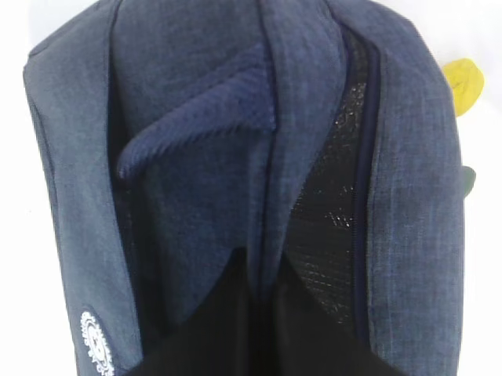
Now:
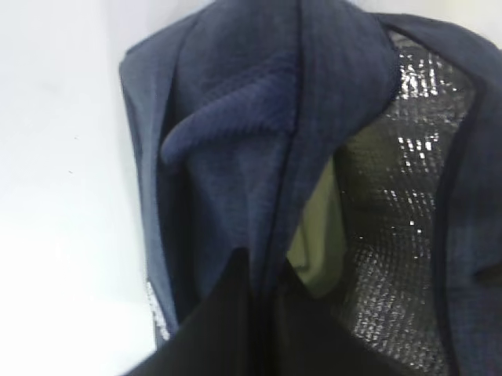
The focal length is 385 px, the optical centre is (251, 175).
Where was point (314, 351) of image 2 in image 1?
on the gripper
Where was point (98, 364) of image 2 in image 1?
out of view
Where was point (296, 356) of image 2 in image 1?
on the gripper
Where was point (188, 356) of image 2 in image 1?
on the gripper
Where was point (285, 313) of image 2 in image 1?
on the gripper
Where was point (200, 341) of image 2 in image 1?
on the gripper
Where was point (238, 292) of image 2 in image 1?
on the gripper
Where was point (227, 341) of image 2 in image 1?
on the gripper
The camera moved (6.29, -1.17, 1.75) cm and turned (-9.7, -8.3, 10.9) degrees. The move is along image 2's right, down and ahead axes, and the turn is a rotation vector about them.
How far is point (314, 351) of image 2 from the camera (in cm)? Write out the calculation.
In image 1: it moves with the camera, so can't triangulate
Depth ≈ 6.8 cm
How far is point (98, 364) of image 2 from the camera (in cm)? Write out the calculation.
In image 1: out of view, so can't triangulate
Depth ≈ 23.0 cm
